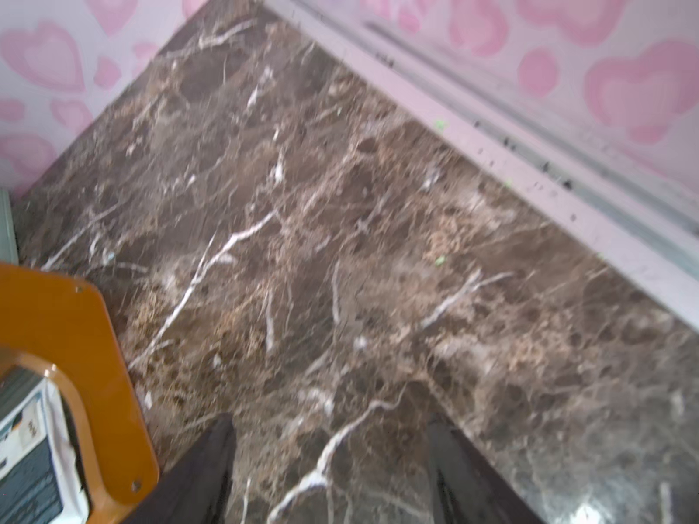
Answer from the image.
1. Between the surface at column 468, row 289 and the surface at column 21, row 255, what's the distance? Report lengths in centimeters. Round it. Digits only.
48
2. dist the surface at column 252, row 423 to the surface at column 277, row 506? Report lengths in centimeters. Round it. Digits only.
5
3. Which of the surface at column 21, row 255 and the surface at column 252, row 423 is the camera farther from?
surface at column 21, row 255
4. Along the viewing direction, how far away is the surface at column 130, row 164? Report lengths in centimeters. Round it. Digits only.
31
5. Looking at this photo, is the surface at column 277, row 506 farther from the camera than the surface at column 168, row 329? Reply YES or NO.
NO.
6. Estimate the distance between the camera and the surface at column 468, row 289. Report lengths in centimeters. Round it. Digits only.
19
